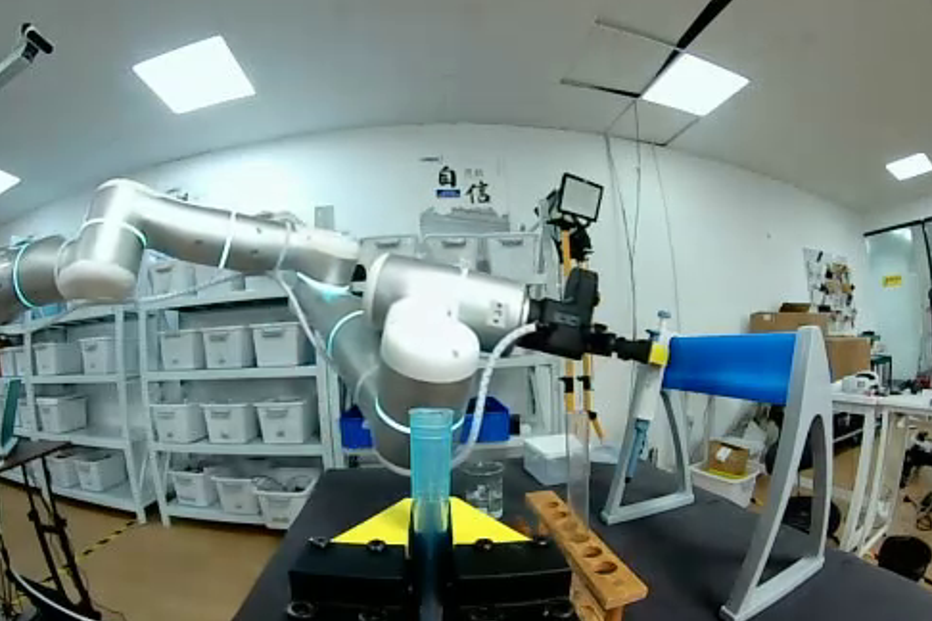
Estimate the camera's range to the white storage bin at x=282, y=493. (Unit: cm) I'd say 186.3 cm.
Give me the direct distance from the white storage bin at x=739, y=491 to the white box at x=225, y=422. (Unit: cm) 288.3 cm or so.
